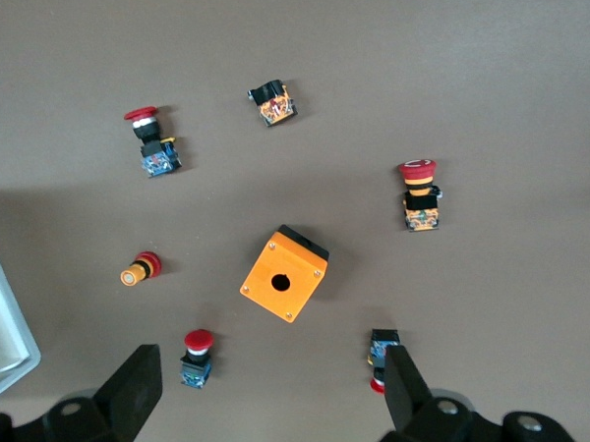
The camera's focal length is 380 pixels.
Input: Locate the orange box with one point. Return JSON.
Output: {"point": [284, 273]}
